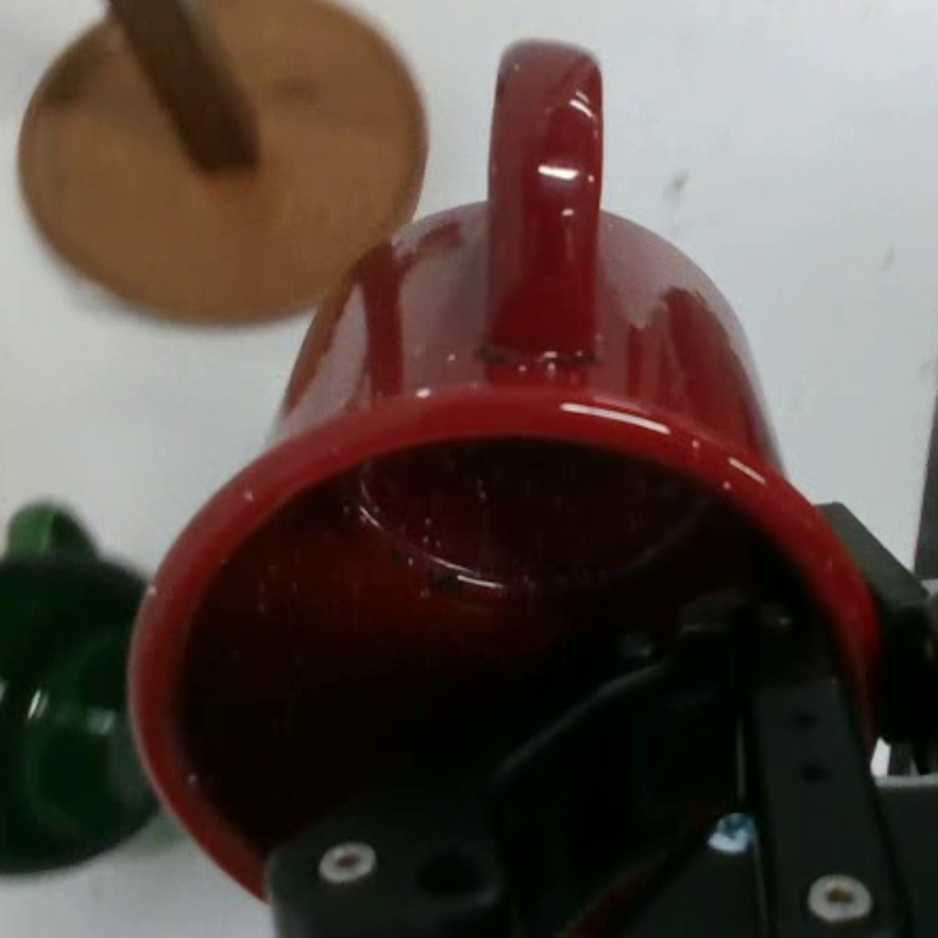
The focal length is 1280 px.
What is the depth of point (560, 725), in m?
0.132
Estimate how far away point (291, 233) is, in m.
0.455
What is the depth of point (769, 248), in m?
0.474
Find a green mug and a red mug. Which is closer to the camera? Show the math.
Green mug: pixel (24, 708), depth ≈ 40.5 cm
Red mug: pixel (534, 473), depth ≈ 22.3 cm
Comparison: 22.3 < 40.5
Closer to the camera: red mug
